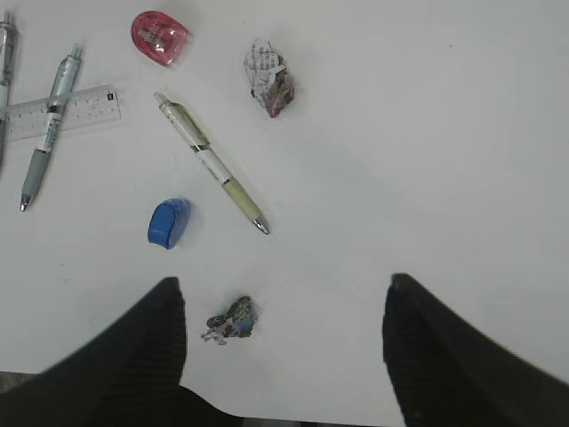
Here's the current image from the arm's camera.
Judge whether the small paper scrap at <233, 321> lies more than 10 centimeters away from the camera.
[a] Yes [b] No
[a] Yes
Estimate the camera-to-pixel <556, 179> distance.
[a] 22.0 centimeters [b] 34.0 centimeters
[b] 34.0 centimeters
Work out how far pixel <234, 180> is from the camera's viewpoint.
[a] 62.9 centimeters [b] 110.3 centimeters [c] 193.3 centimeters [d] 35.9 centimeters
[d] 35.9 centimeters
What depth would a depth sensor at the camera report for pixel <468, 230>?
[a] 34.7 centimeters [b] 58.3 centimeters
[a] 34.7 centimeters
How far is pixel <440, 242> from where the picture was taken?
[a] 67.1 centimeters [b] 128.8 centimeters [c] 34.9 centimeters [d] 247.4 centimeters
[c] 34.9 centimeters
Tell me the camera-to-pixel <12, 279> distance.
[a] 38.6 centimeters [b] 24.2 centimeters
[a] 38.6 centimeters
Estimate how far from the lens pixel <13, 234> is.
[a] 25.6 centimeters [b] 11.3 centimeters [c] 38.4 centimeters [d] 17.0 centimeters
[c] 38.4 centimeters
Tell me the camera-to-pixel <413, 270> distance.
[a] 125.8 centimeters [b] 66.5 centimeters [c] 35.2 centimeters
[c] 35.2 centimeters
